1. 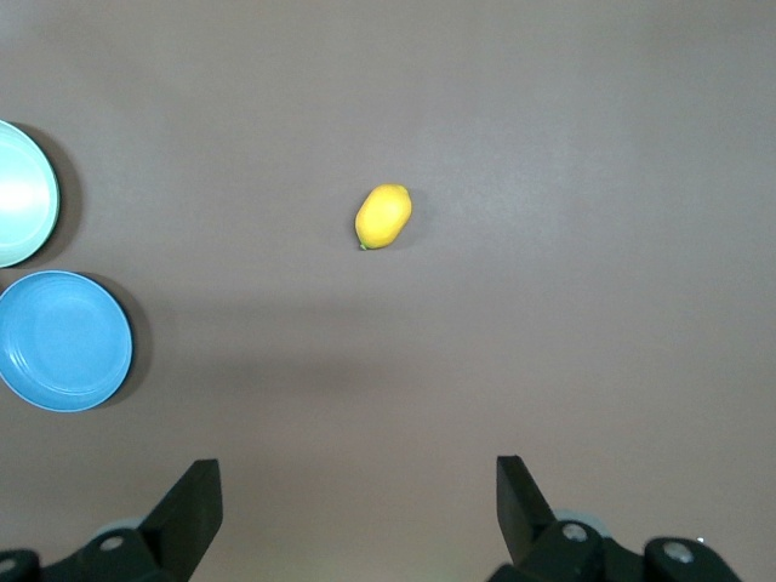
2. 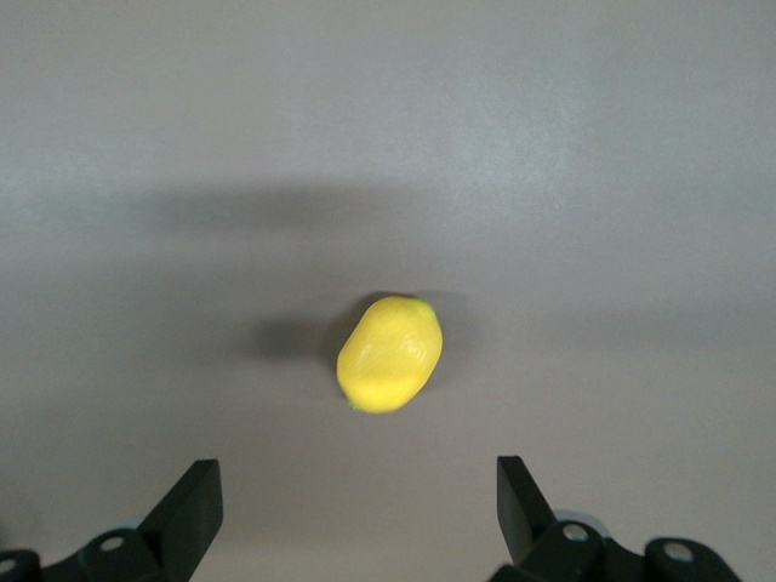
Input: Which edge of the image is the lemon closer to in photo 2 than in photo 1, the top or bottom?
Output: bottom
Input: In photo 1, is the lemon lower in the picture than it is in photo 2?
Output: no
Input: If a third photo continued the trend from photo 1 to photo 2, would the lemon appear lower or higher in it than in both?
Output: lower
